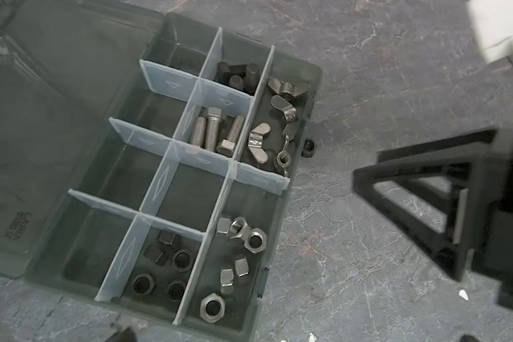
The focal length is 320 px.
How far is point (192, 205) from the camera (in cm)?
35.4
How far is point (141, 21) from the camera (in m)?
0.390
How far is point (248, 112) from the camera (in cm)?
34.2
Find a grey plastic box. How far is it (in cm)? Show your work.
Position in the image: (33, 168)
Opposite edges: (34, 282), (120, 2)
Size in pixels = sqrt((120 - 34)^2 + (282 - 2)^2) = 293 px
Physical size: about 30.6 cm
Depth = focal length * physical size / size in pixels = 320 * 30.6 / 293 = 33.4 cm
